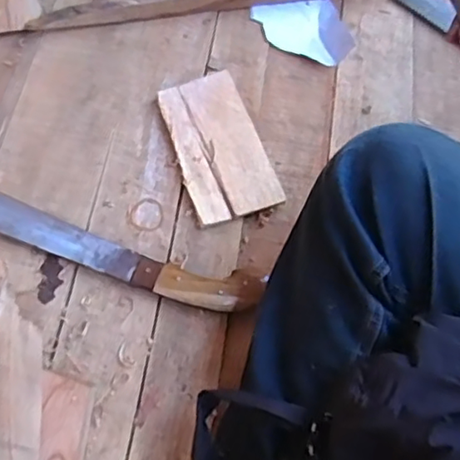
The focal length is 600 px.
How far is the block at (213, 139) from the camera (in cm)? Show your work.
Endpoints: (195, 79), (242, 218)
True span ≈ 16.8 cm
Span in pixels = √((242 - 195)² + (218 - 79)²) = 147 px
Depth = focal length · true span / span in pixels = 600 · 16.8 / 147 = 68.6 cm
